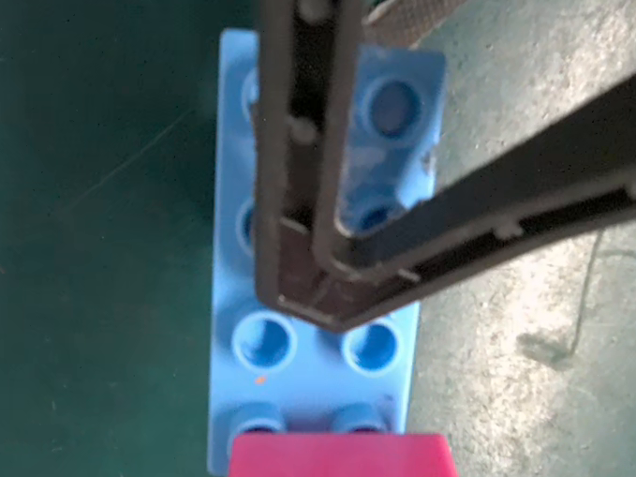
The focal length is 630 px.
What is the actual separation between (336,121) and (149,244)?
0.364 feet

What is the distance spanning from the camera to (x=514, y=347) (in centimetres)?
18.2

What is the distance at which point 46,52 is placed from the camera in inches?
6.02

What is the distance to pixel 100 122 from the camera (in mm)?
158

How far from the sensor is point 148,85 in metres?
0.157

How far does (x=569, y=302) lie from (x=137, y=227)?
12.3cm

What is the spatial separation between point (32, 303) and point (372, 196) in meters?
0.116

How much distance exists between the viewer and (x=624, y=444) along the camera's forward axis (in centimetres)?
19.4

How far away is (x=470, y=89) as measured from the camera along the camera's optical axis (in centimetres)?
16.5

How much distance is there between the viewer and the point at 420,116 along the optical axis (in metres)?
0.084

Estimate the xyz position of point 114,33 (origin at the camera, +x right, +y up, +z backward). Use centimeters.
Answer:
(-4.7, 4.4, -15.3)

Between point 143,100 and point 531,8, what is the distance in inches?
3.91

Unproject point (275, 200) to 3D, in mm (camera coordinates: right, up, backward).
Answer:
(-5, 4, -73)

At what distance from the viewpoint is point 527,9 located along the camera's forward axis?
162 millimetres

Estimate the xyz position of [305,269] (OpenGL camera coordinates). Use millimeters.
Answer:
(-1, -4, -82)

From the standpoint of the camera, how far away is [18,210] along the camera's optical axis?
0.160 m

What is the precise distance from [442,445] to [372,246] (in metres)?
0.028
